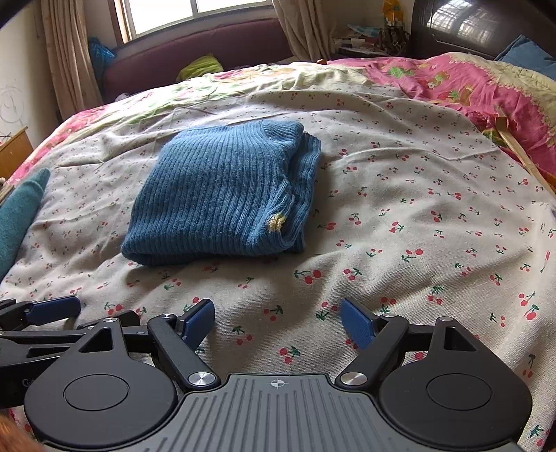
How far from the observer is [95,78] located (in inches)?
59.39

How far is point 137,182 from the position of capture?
0.321 metres

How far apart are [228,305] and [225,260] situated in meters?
0.044

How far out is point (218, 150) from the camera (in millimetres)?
245

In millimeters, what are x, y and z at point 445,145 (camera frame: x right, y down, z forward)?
(260, -147, 324)

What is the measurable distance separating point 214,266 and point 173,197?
0.075 m

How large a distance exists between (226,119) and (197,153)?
0.244 meters

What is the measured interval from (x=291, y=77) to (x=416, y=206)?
1.959ft

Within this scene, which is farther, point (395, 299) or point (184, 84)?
point (184, 84)

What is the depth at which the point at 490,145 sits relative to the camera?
0.298 m

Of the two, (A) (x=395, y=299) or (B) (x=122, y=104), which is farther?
(B) (x=122, y=104)

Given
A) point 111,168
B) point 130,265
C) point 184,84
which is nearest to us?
point 130,265

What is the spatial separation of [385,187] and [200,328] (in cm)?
22.2

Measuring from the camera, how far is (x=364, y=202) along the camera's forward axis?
0.805 feet

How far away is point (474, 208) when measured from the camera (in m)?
0.212

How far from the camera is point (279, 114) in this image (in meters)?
0.426

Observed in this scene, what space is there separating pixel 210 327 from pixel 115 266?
0.533ft

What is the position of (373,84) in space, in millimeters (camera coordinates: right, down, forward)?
(245, -402, 551)

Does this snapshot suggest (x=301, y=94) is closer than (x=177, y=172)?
No

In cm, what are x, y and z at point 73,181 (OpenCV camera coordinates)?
(-40.1, -11.4, 38.0)

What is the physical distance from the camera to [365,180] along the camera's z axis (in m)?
0.260

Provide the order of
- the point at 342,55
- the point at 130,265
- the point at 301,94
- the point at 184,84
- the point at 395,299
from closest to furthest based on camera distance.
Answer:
the point at 395,299 < the point at 130,265 < the point at 301,94 < the point at 184,84 < the point at 342,55

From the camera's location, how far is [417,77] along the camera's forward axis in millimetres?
552
